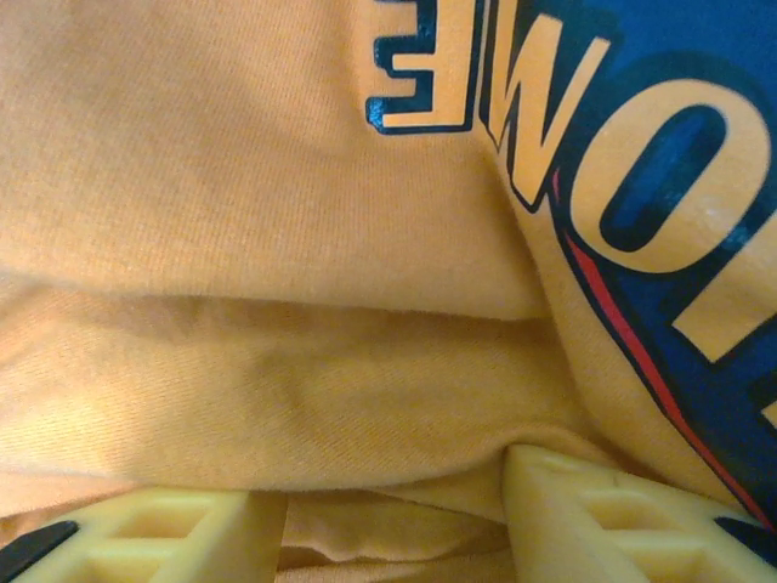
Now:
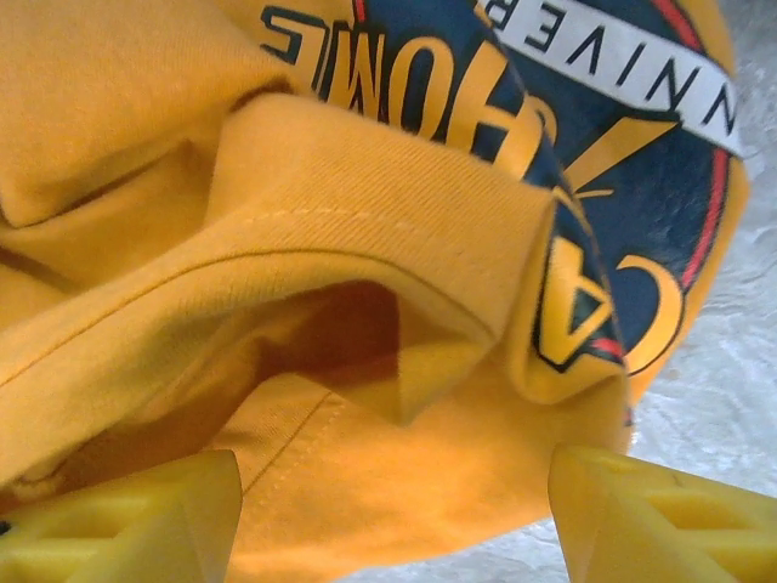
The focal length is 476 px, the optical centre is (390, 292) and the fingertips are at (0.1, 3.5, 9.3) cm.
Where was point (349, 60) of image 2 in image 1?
[509, 48]
